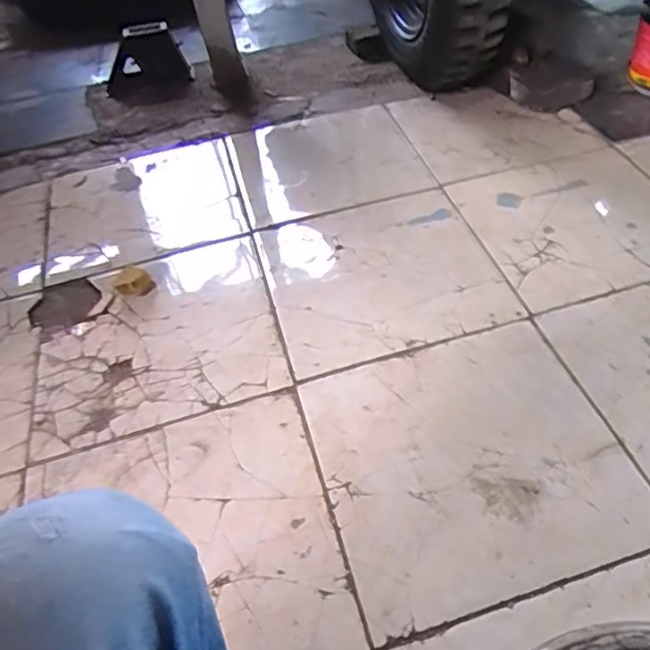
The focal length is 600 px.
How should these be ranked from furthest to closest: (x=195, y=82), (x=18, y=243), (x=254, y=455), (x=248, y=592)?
(x=195, y=82), (x=18, y=243), (x=254, y=455), (x=248, y=592)

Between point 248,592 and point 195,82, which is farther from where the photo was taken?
point 195,82

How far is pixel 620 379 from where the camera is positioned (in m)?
0.845

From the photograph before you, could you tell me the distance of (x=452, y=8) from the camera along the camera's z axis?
117.6 cm

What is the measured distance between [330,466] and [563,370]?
1.245 ft

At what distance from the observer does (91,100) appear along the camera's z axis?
158.7 cm

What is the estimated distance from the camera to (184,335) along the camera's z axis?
3.395ft

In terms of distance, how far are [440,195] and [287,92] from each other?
0.628 meters

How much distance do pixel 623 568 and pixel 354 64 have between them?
4.662 feet

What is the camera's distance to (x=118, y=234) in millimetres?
1222

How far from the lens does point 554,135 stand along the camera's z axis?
1.322 meters

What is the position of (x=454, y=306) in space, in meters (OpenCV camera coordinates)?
(0.218, -0.031, 0.997)

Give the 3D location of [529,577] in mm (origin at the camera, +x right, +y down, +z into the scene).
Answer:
(240, 297, 678)

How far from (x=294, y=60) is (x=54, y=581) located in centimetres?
160.4

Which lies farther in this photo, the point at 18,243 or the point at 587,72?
the point at 587,72

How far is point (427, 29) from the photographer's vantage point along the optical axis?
4.372 ft

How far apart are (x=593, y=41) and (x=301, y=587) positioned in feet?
5.095

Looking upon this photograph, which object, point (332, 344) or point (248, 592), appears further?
point (332, 344)

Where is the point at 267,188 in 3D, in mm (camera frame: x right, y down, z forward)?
(-120, -289, 1299)

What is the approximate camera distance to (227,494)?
810 mm

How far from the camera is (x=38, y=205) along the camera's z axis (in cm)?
126.9

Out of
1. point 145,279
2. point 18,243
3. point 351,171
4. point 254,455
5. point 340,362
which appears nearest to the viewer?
point 254,455

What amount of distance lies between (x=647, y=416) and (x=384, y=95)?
106.8 cm
